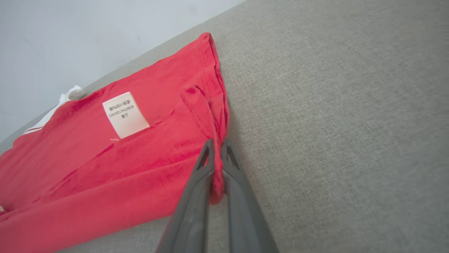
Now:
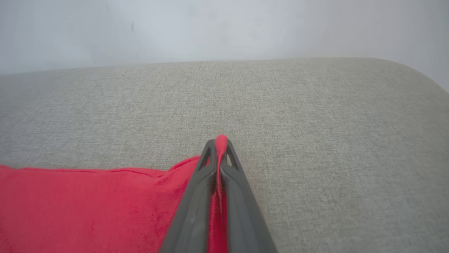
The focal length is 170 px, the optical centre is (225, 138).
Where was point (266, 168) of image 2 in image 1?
[218, 42]
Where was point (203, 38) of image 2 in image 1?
[184, 24]
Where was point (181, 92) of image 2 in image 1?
[173, 43]
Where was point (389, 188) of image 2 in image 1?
[281, 21]
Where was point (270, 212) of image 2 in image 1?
[220, 52]
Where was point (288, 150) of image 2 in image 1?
[229, 33]
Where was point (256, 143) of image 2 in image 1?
[213, 38]
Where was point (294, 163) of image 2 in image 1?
[231, 35]
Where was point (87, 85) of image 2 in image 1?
[125, 65]
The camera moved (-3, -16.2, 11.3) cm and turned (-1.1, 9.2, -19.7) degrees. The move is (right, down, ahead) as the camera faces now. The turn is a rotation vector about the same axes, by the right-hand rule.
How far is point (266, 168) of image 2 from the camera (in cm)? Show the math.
Match in image 1: (218, 42)
Lens distortion: small
Corrected for the turn = (218, 42) rotated by (1.1, -9.2, 19.7) degrees = (225, 36)
Disparity in y = 36 - 168 = -132 px
Pixels from centre = 36 - 138 = -102 px
Depth = (focal length · move down - pixels from centre · move ahead) / disparity = (170 · (-16.2) - (-102) · 11.3) / (-132) = (-2754 - (-1152.6)) / (-132) = -1601.4 / (-132) = 12.1 cm
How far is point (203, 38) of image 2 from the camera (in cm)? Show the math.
Match in image 1: (184, 24)
Lens distortion: small
Corrected for the turn = (184, 24) rotated by (1.1, -9.2, 19.7) degrees = (198, 3)
Disparity in y = 3 - 38 = -35 px
Pixels from centre = 3 - 138 = -135 px
Depth = (focal length · move down - pixels from centre · move ahead) / disparity = (170 · (-16.2) - (-135) · 11.3) / (-35) = (-2754 - (-1525.5)) / (-35) = -1228.5 / (-35) = 35.1 cm
